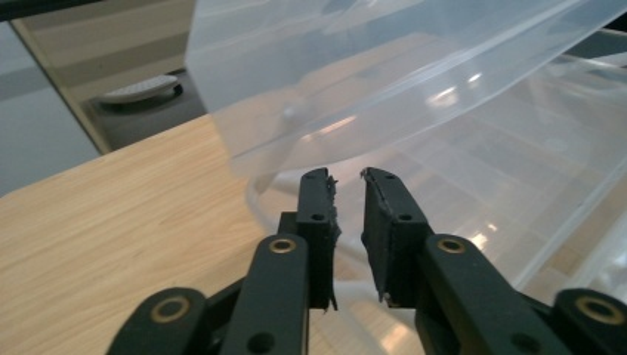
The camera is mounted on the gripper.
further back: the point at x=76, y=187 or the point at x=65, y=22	the point at x=65, y=22
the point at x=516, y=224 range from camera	30.4 cm
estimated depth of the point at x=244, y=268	29.5 cm
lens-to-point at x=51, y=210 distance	37.0 cm
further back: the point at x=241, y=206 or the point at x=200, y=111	the point at x=200, y=111
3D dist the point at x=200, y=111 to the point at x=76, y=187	135.5 cm
